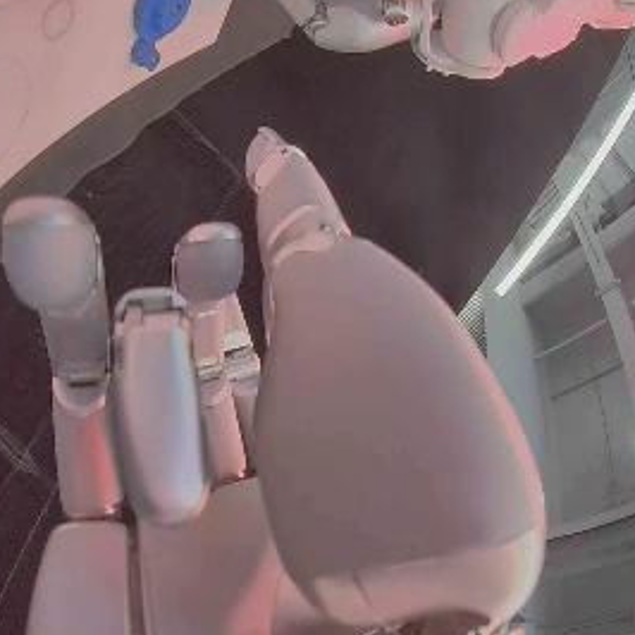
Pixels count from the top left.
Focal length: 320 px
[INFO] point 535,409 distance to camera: 2.135 metres
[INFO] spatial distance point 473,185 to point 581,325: 1.963 metres
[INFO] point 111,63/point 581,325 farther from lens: Point 581,325
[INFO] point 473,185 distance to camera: 1.106 metres
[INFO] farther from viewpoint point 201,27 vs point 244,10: Point 244,10
